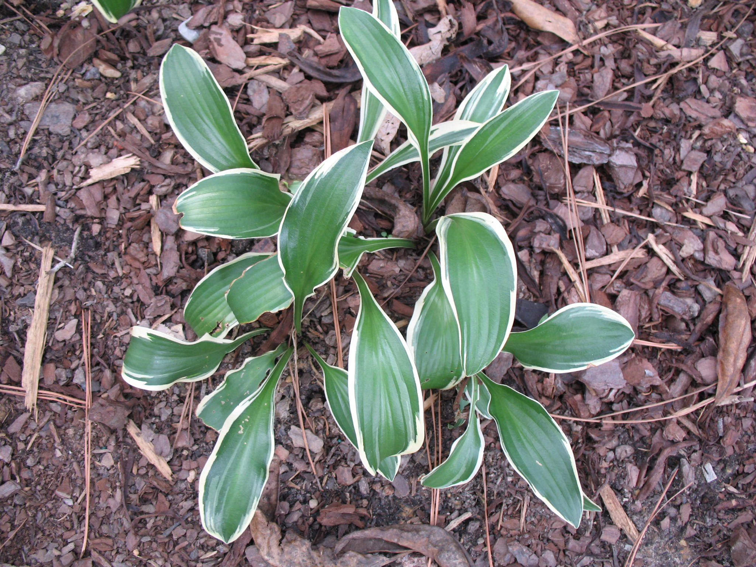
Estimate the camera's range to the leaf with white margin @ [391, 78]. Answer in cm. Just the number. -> 33.6
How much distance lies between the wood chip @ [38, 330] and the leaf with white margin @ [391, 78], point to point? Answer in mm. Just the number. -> 285
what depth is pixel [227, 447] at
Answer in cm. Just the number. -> 35.3
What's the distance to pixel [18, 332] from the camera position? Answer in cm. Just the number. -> 39.4
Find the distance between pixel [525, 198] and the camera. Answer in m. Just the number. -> 0.421
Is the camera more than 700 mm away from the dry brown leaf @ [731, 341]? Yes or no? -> no
